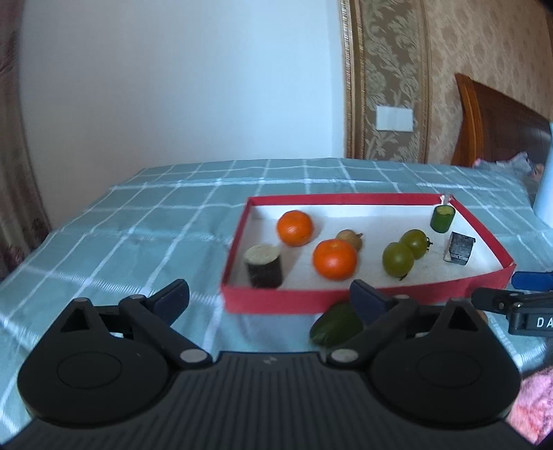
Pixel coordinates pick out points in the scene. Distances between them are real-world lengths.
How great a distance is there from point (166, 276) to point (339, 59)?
2.710 feet

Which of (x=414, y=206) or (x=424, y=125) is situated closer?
(x=414, y=206)

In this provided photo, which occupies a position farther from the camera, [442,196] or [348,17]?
[348,17]

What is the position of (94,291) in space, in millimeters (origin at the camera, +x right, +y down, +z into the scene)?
(-203, 84, 239)

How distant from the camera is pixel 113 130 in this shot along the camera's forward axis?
75.5cm

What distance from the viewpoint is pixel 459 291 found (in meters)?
0.192

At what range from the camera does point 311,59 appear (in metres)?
0.765

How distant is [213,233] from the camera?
34.5 centimetres

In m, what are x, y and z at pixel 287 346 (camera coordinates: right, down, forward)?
(0.014, 0.100, 0.185)

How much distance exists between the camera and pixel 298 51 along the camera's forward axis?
2.443ft

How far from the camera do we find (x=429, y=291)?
0.190m

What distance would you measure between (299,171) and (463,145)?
0.919m

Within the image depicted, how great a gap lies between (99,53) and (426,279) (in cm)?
107.5

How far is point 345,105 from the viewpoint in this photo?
76.7cm

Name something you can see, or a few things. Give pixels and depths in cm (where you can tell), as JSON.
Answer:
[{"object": "wooden headboard", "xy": [501, 132]}, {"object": "dark green fruit", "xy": [337, 325], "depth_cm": 17.2}, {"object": "red-rimmed white tray", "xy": [287, 302], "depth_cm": 20.3}, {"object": "small brown fruit", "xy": [350, 238]}]

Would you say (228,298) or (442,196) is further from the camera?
(442,196)

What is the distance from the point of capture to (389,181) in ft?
1.648

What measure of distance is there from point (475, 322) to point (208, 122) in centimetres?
87.8
